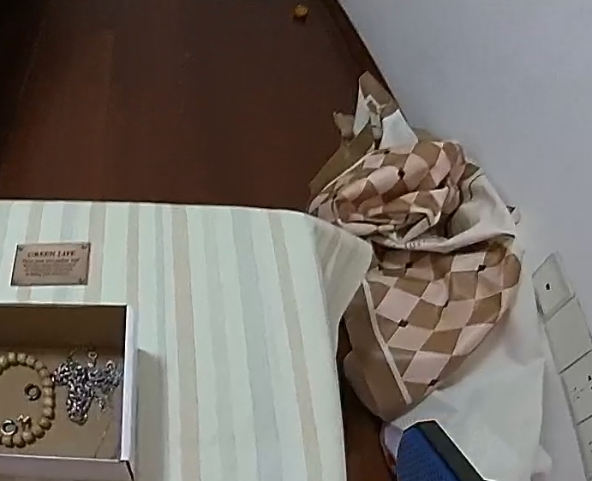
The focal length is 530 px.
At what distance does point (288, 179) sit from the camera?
4.051 feet

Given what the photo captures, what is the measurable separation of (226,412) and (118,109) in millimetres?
1075

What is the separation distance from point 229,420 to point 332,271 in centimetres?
23.8

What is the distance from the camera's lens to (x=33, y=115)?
4.002 feet

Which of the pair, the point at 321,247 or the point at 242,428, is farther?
the point at 321,247

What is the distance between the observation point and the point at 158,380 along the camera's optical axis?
0.414 meters

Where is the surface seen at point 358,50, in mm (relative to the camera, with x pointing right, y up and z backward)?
(213, 587, -1568)

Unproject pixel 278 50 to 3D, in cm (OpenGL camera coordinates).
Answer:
(-3.4, 58.9, -157.6)

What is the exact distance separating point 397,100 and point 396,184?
1.973 feet

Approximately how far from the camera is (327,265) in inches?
23.02

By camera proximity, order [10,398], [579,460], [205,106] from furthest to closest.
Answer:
1. [205,106]
2. [579,460]
3. [10,398]

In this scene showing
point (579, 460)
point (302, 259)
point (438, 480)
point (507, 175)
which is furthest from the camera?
point (507, 175)

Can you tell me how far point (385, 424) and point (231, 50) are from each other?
1176 mm

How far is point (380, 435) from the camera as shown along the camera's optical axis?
2.748ft

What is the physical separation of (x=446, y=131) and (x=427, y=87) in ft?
0.455

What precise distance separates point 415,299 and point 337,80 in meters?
0.896

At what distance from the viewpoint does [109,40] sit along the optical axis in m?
1.482

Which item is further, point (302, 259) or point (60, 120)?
point (60, 120)

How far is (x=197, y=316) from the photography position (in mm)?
458

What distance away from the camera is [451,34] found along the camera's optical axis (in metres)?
1.065

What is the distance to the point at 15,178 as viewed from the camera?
1.084 metres

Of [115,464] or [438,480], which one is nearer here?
[438,480]

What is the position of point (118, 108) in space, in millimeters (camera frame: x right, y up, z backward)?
(-448, 351, -1290)
